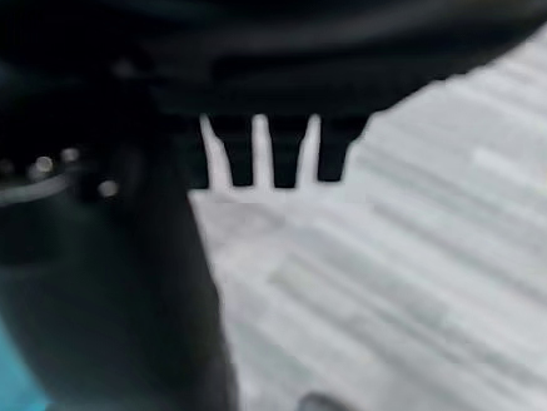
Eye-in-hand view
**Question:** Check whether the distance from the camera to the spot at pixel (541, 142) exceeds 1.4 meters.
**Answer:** No.

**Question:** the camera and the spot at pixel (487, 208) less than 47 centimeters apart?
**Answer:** No.

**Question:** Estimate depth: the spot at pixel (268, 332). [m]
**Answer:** About 0.591 meters.

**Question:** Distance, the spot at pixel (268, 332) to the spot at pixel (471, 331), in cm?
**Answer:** About 29.9 centimeters.

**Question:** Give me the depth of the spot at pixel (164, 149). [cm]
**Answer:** About 7.8 centimeters.

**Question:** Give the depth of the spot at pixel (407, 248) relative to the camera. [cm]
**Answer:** About 60.5 centimeters.

